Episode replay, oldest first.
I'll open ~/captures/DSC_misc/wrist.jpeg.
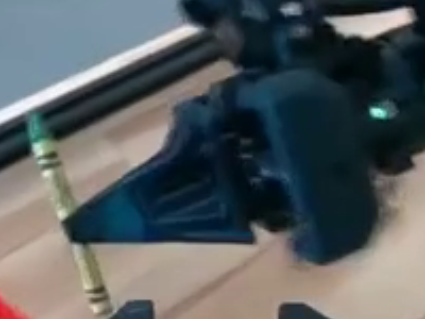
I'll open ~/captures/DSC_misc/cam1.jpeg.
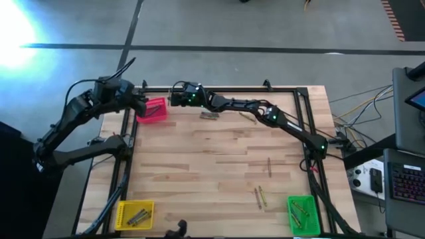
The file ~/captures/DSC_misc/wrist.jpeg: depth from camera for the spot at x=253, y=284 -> ~424 millimetres
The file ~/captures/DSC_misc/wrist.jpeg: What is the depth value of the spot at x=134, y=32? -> ~1710 millimetres
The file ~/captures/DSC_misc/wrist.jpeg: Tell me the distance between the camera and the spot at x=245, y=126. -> ~265 millimetres
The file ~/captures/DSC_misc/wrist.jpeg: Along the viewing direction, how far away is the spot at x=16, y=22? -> ~1641 millimetres
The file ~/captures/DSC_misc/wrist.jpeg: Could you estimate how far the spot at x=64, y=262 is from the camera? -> ~402 millimetres
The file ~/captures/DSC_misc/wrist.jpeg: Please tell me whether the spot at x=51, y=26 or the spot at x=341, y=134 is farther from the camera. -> The spot at x=51, y=26
